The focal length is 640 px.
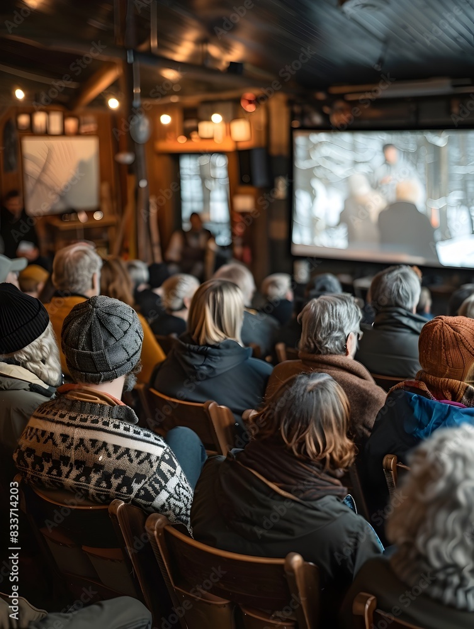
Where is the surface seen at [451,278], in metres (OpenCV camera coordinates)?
(2.49, -0.41, 7.43)

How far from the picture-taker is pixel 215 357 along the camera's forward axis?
9.08 feet

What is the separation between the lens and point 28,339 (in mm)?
2277

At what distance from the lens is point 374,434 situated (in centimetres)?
219

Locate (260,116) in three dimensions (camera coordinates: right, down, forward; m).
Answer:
(0.32, -2.71, 8.70)

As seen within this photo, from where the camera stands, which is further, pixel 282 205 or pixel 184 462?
pixel 282 205

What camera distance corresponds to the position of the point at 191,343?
2.88m

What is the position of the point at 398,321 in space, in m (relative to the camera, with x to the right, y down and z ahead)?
(0.80, 0.04, 3.18)

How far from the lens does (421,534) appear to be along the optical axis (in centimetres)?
120

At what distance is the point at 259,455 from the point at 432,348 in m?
0.84

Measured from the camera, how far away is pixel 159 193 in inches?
386

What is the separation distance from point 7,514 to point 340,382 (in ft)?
4.33

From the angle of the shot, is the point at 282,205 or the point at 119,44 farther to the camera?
the point at 282,205

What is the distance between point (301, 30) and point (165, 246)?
4.58m

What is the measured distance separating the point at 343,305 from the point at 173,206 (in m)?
7.50

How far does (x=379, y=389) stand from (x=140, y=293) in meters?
2.41

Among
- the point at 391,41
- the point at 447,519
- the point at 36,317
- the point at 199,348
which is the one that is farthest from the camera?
the point at 391,41

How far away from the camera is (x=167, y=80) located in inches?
349

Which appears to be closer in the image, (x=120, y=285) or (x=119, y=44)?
(x=120, y=285)

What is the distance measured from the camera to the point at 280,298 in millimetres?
4707

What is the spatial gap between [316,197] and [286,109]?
128 centimetres

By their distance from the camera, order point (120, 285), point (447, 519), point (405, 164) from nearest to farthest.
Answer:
point (447, 519)
point (120, 285)
point (405, 164)

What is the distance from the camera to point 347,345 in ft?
8.67
